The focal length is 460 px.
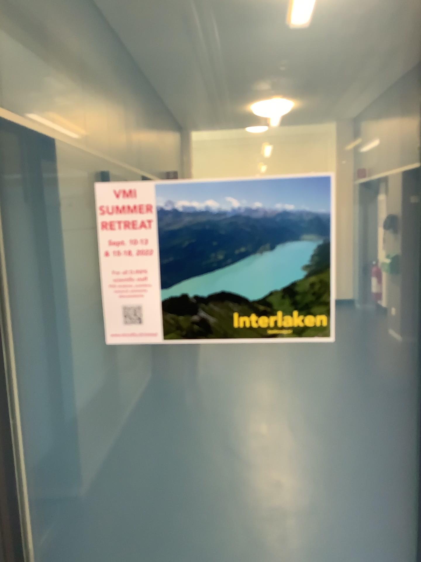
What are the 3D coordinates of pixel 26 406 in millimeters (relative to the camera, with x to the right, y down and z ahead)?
(-1084, 776, 2742)

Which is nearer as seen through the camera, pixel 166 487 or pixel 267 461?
pixel 166 487

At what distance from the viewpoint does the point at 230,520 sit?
8.20 ft

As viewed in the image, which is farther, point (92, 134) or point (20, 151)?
point (92, 134)

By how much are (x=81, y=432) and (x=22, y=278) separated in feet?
3.21

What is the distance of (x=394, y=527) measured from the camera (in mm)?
2406

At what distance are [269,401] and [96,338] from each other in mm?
1740

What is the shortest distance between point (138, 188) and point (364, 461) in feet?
9.33

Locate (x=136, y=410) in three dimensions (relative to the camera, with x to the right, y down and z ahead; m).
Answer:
(-0.62, 1.15, 3.93)

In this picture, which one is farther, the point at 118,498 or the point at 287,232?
the point at 118,498

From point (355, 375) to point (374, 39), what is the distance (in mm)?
3065

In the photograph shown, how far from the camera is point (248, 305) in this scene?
2.73 ft

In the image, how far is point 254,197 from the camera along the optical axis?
81cm

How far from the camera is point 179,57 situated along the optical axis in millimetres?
4332

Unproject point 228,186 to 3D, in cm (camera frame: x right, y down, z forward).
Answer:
(3, -16, 82)

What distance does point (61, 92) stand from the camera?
2.61m

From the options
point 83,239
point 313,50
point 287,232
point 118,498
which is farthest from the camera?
point 313,50

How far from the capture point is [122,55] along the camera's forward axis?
401cm

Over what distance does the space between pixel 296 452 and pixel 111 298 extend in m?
2.71

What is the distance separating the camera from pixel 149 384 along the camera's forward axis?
451 cm

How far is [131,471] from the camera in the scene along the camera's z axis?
3.01 metres

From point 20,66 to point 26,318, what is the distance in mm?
1358

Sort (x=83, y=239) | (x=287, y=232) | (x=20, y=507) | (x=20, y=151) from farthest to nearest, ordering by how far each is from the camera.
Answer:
(x=83, y=239), (x=20, y=151), (x=20, y=507), (x=287, y=232)
